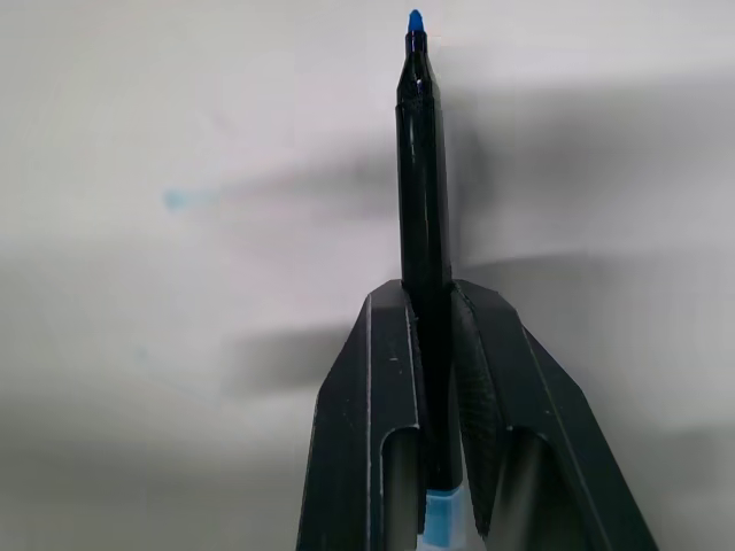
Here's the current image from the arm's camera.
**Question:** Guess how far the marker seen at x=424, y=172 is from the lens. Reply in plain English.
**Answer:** From where the picture was taken, the marker seen at x=424, y=172 is about 0.087m away.

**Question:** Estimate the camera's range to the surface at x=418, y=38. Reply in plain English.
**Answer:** Along the camera's viewing axis, the surface at x=418, y=38 is 0.089m out.

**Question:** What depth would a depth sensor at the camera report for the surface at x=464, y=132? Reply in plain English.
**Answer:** Relative to the camera, the surface at x=464, y=132 sits at a depth of 0.120m.

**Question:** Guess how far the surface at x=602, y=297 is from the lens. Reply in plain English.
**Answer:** Measured from the camera, the surface at x=602, y=297 is 0.117m away.

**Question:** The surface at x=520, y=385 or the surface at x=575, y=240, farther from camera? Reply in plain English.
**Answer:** Seen from the camera, of the surface at x=520, y=385 and the surface at x=575, y=240 the further one is the surface at x=575, y=240.

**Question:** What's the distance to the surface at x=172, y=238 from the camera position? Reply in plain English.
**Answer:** The depth of the surface at x=172, y=238 is 0.118m.

